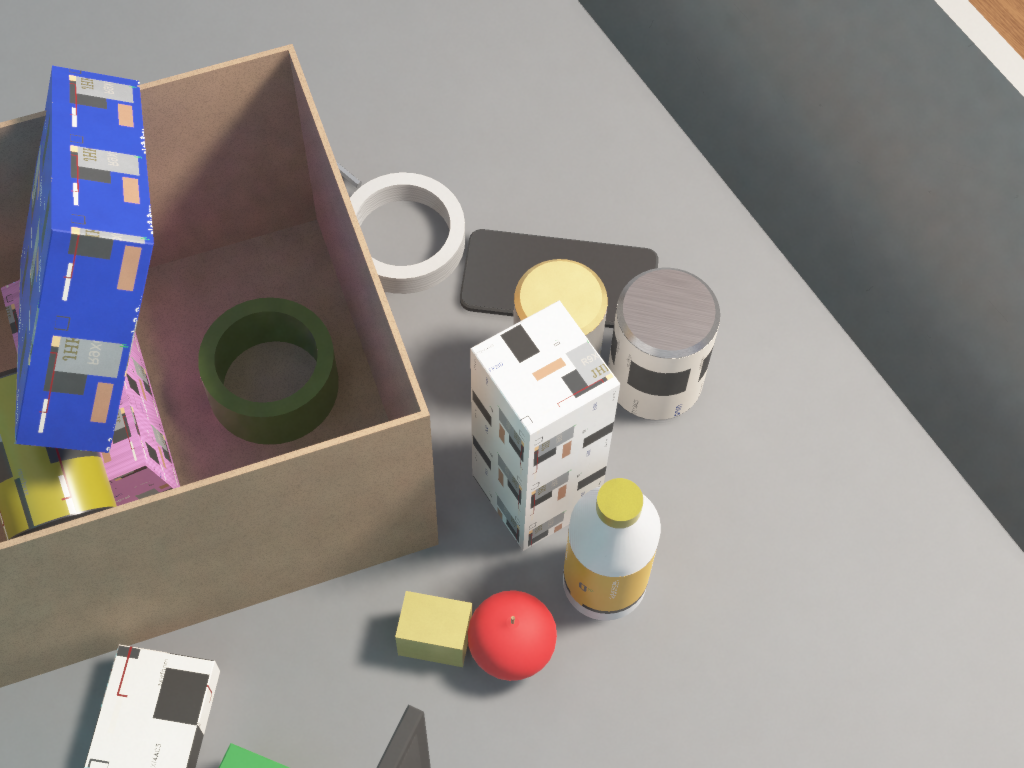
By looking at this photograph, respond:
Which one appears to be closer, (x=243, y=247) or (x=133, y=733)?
(x=133, y=733)

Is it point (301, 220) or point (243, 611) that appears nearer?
point (243, 611)

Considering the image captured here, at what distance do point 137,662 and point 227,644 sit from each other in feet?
0.22

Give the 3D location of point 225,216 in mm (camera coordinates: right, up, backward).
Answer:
(-222, 130, -1275)

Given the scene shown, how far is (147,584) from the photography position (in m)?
1.08

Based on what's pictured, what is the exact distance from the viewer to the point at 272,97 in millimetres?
1168

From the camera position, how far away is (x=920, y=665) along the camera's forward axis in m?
1.17

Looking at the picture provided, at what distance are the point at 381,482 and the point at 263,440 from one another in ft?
0.62

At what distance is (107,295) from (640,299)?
38.8 centimetres

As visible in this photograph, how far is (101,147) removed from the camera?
1.03m

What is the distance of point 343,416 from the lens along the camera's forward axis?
1.25m

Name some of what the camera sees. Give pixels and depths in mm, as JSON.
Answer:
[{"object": "bottle", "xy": [610, 550], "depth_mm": 1076}]

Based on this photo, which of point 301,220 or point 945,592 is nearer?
point 945,592

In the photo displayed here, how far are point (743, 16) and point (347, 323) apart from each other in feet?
1.43

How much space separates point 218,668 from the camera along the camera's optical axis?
115.1cm

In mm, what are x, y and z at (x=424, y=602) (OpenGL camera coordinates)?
(-61, -152, -1140)

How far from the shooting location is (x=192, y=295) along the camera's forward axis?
1290mm

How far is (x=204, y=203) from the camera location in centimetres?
125.1
